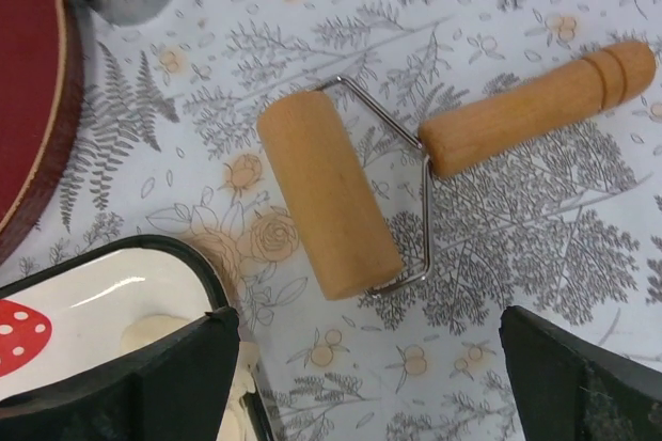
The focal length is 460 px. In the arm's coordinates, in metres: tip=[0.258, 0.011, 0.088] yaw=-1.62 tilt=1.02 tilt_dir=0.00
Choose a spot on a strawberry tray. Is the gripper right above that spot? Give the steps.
Strawberry tray: at (10, 344)
Spot straight below the gripper: (386, 322)
Offset right in the picture ~ -0.203 m
Offset up in the picture ~ -0.011 m
Picture right, in the arm's axes = (cos(yaw), sin(yaw)) = (cos(-1.62), sin(-1.62)) = (-0.049, -0.999)
Picture up, in the arm's axes = (-sin(yaw), cos(yaw)) = (0.999, -0.049)
Move = offset right * picture right + offset up * picture up = -0.203 * (-0.049, -0.999) + (-0.011) * (0.999, -0.049) = (-0.001, 0.203) m
Goal = tip + move = (0.258, 0.011) + (-0.001, 0.203) = (0.257, 0.214) m
Length of the move = sqrt((-0.001)**2 + 0.203**2) = 0.203 m
Lined up (within 0.02 m)? 0.203 >= 0.02, so no
